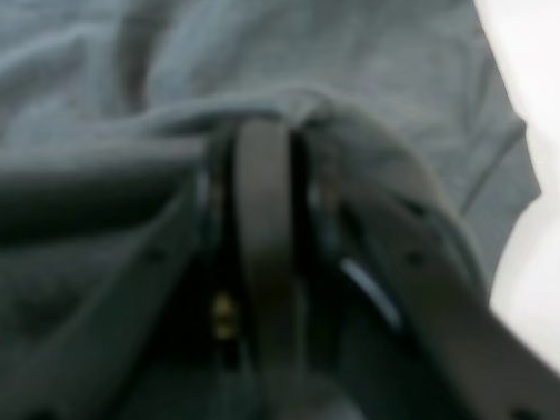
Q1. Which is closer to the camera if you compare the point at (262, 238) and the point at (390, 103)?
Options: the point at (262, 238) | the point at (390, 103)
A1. the point at (262, 238)

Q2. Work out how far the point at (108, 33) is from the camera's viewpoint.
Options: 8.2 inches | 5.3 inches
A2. 8.2 inches

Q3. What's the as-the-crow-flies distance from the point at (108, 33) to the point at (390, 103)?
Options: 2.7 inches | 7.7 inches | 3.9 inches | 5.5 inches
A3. 3.9 inches

